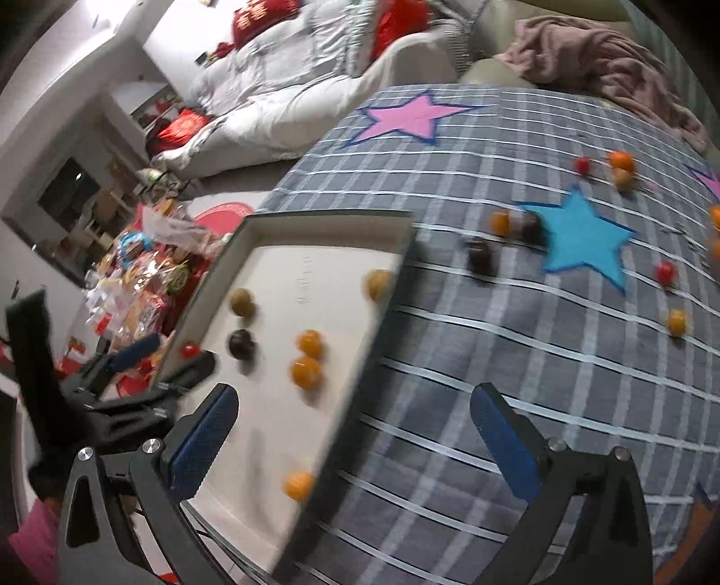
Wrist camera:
How far does the orange fruit located at (305, 372) lie from the point of view of this shot? In centimeters, please.
19.1 centimeters
Is it the checked cloth located at (516, 359) or the spot at pixel (165, 392) that's farther from the camera?
the checked cloth located at (516, 359)
What is the true 3D distance from the checked cloth located at (516, 359) to the blue star located at (581, 238)? In centimeters, please.
13.2 centimeters
What distance is the blue star located at (581, 238) from the camera at? In centimeters, please.
17.6 centimeters
Find the depth of the spot at pixel (308, 149). In centimeters, please.
116.8 centimeters
So how far away from us is the spot at pixel (242, 350) in this picture? In centimeters, please.
22.4 centimeters
The spot at pixel (146, 309) is less than 100 centimeters from camera, true? Answer yes or no.
yes
